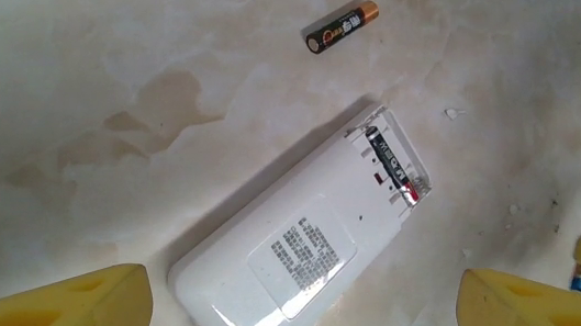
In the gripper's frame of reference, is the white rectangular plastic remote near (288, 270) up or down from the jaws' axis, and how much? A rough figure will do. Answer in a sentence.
The up/down move of the end effector in its own frame that lines it up with the white rectangular plastic remote near (288, 270) is 5 cm down.
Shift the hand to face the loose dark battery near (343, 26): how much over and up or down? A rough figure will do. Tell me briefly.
Roughly 2 cm to the right and 3 cm up.
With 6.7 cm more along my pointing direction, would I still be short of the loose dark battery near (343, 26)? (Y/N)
Y
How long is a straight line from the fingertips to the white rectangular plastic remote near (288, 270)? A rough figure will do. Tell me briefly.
Close to 8 cm.
